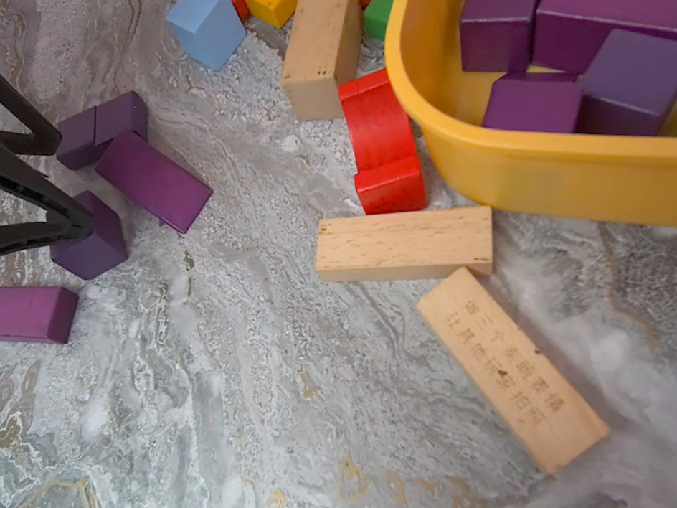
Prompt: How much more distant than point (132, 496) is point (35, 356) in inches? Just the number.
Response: 1.9

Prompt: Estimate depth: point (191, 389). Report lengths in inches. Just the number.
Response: 9.0

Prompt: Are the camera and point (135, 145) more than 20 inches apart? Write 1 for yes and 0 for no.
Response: 0

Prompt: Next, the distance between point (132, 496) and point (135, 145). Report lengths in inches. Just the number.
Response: 7.0

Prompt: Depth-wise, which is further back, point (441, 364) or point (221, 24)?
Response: point (221, 24)

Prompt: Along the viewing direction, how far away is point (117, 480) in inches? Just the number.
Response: 8.6

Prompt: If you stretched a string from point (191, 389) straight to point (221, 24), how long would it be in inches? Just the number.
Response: 7.9

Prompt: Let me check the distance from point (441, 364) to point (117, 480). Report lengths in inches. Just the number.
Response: 6.4

